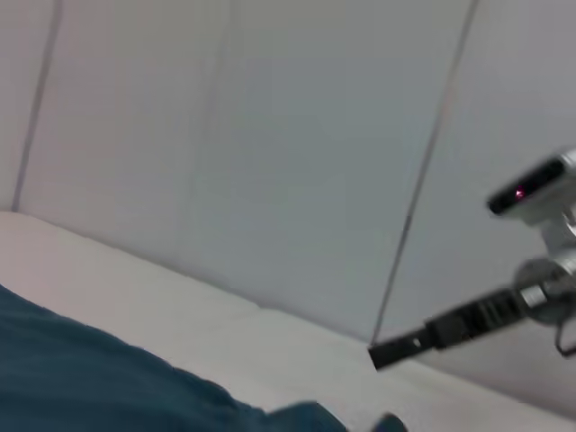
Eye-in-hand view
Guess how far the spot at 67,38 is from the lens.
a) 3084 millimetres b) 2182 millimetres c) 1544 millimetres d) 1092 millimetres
d
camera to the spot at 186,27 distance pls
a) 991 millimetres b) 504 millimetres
a
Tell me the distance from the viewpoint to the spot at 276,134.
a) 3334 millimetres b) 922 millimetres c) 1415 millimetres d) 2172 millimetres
b
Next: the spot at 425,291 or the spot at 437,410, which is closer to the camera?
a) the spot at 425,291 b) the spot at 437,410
b
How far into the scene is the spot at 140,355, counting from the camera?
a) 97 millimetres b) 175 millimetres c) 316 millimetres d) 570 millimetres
d
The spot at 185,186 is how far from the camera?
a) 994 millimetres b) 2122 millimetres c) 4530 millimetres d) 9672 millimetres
a
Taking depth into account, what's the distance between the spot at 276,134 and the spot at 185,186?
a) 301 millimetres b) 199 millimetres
b
